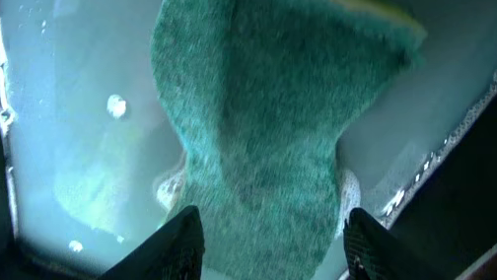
Question: The sponge @ (271,102) is the target. How far do I shift sideways and vertically to align?
A: right: 0.0 cm, down: 3.4 cm B: right: 0.0 cm, up: 3.4 cm
Answer: B

Question: How far in front of the end effector tip, along its axis, is the sponge @ (271,102)?
Answer: 1.2 cm.

